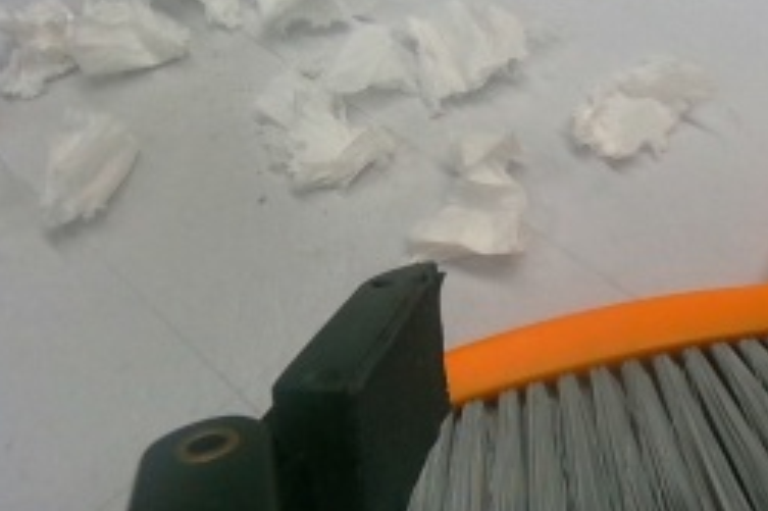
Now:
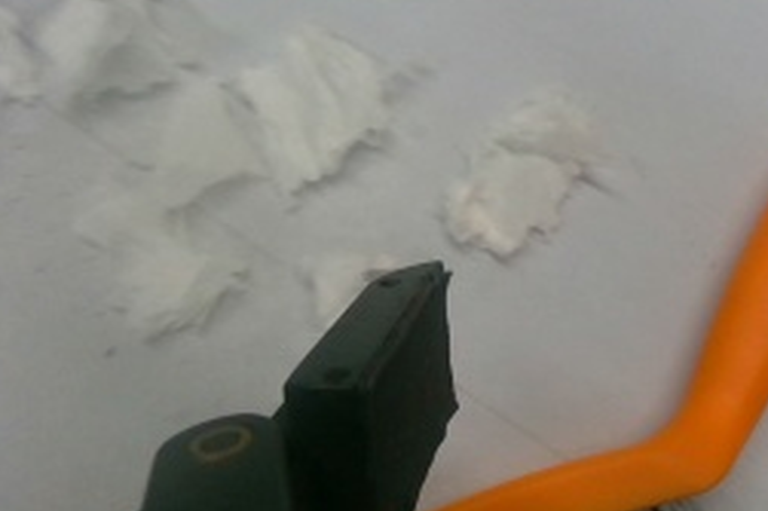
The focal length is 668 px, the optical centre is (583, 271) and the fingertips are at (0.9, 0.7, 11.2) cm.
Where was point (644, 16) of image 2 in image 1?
[739, 21]
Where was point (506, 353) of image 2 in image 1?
[616, 233]
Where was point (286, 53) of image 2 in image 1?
[447, 9]
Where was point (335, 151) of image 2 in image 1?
[483, 70]
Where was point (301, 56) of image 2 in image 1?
[460, 10]
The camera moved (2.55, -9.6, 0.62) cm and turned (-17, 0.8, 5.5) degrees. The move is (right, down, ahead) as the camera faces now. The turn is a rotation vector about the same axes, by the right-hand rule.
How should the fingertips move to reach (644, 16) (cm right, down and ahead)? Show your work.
Match in image 1: (739, 21)
Lens distortion: small
Without the rotation = (739, 21) rotated by (17, -0.8, -5.5) degrees = (717, -258)
Shift in y = -258 - 16 = -274 px
Pixels from centre = -258 - 271 = -529 px
Depth = (focal length × move down - pixels from centre × move ahead) / shift = (668 × (-9.6) - (-529) × 0.62) / (-274) = (-6412.8 - (-327.98)) / (-274) = -6084.82 / (-274) = 22.2 cm
Right of the camera = (x - centre x) × depth / focal length = (644 - 583) × 22.2 / 668 = 2.0 cm
Down from the camera = (y - centre y) × depth / focal length = (16 - 271) × 22.2 / 668 = -8.5 cm
From the fingertips = (right, down, depth) - fingertips = (2.0, -8.5, 22.2) - (0.9, 0.7, 11.2) = (1.1, -9.2, 11.0) cm
If I closed now, would that point be between the fingertips? no
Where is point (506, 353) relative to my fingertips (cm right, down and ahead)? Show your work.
Match in image 1: (616, 233)
Lens distortion: small
Without the rotation = (616, 233) rotated by (17, -0.8, -5.5) degrees = (594, 22)
Shift in y = 22 - 353 = -331 px
Pixels from centre = 22 - 271 = -249 px
Depth = (focal length × move down - pixels from centre × move ahead) / shift = (668 × (-9.6) - (-249) × 0.62) / (-331) = (-6412.8 - (-154.38)) / (-331) = -6258.42 / (-331) = 18.9 cm
Right of the camera = (x - centre x) × depth / focal length = (506 - 583) × 18.9 / 668 = -2.2 cm
Down from the camera = (y - centre y) × depth / focal length = (353 - 271) × 18.9 / 668 = 2.3 cm
From the fingertips = (right, down, depth) - fingertips = (-2.2, 2.3, 18.9) - (0.9, 0.7, 11.2) = (-3.1, 1.6, 7.7) cm
If I closed now, would that point be between the fingertips? no
